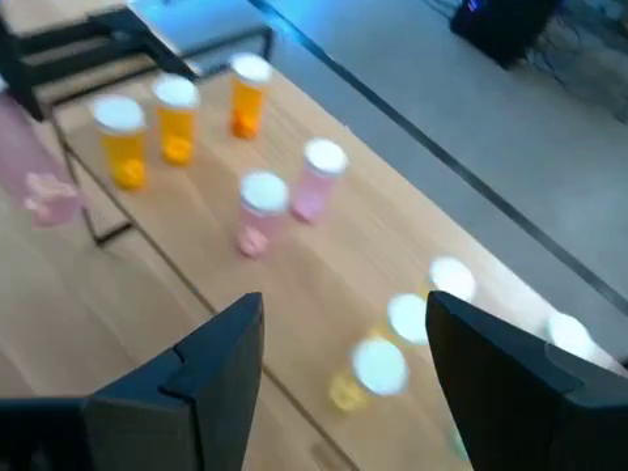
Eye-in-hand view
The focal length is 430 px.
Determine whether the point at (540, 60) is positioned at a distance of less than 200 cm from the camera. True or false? false
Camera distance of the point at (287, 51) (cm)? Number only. 208.5
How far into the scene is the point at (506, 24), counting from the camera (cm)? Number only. 237.6
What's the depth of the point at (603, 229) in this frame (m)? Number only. 1.928
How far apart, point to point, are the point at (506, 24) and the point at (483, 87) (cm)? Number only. 41.0
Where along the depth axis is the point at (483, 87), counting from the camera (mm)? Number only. 2323
